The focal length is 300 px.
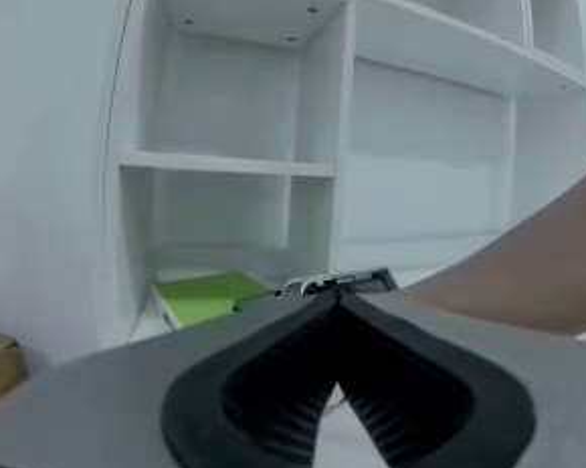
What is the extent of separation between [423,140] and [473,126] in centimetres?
18.5

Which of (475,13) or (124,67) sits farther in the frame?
(475,13)

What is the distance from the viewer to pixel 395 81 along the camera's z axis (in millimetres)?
602

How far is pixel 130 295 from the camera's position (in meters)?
0.42

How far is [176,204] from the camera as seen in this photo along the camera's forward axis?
1.881 feet

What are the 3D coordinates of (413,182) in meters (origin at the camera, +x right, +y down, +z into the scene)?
(0.292, -0.118, 0.698)

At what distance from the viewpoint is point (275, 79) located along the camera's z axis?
1.754 feet

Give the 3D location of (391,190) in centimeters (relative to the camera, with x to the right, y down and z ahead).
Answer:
(22.9, -9.7, 68.8)

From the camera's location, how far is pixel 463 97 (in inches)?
25.99

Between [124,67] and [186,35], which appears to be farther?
[186,35]

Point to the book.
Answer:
(203, 295)

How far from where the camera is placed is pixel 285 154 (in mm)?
590

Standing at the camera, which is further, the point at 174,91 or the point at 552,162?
the point at 552,162

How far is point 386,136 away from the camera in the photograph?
2.108 feet

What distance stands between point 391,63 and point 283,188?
14.51 inches

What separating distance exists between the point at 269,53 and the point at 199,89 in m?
0.15

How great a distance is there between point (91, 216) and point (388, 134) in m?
0.59

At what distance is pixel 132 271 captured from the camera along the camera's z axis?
430mm
